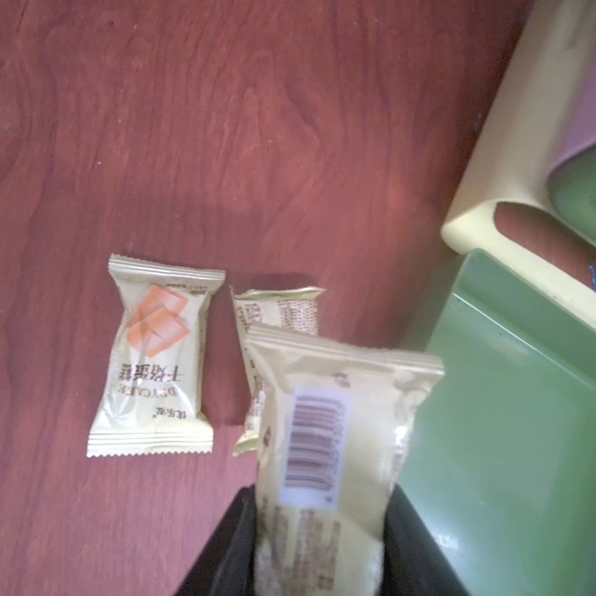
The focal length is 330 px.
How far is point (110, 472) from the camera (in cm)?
16.9
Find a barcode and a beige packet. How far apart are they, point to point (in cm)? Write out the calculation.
Barcode: at (320, 412), depth ≈ 7.4 cm
Beige packet: at (151, 418), depth ≈ 16.0 cm
Difference in the image plane ≈ 8.7 cm
Depth difference = 16.0 - 7.4 = 8.6 cm
Total distance = √(difference in the image plane² + depth difference²) = √(8.7² + 8.6²) = 12.2 cm
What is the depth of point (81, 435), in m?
0.17
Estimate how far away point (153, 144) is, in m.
0.19
